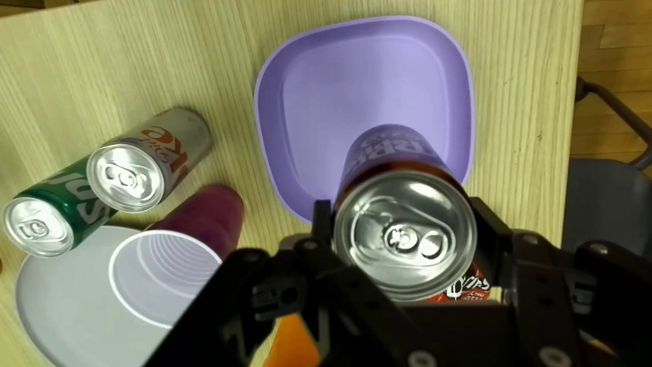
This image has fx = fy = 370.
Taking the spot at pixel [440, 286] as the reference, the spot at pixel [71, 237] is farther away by 14.3 cm.
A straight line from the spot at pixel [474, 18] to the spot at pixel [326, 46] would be 12.7 cm long.
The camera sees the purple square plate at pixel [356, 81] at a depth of 33.5 cm.
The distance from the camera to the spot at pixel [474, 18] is 31.3 cm.
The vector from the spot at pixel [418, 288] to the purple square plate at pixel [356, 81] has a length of 23.5 cm.
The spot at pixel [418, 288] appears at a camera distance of 14.1 cm.
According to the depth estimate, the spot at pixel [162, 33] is 32.5 cm from the camera.
